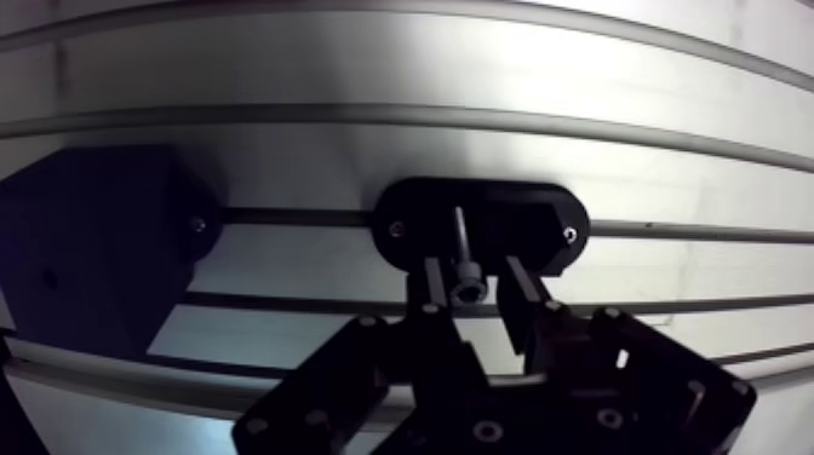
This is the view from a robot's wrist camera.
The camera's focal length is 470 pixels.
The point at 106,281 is seventy millimetres above the tabletop.
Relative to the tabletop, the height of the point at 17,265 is seventy millimetres.
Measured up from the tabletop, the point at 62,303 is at seventy-one millimetres.
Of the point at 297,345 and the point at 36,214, the point at 297,345 is lower.
